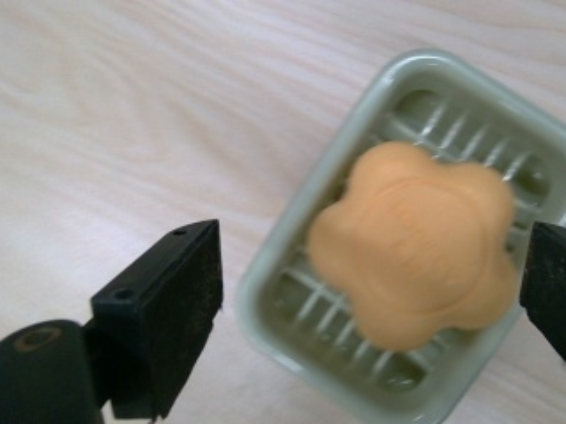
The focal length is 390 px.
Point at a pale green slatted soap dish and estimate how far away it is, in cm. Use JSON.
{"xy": [434, 105], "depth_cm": 14.3}
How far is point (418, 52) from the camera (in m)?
0.13
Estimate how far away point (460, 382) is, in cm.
13.0
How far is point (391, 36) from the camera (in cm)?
16.4
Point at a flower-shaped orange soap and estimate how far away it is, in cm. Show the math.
Location: (405, 241)
Edges: (406, 143), (415, 347)
Size in the image = sqrt((415 - 406)**2 + (347 - 143)**2) = 204 px
Actual size ~ 6.3 cm
Depth = focal length * actual size / size in the image = 390 * 6.3 / 204 = 12.0 cm
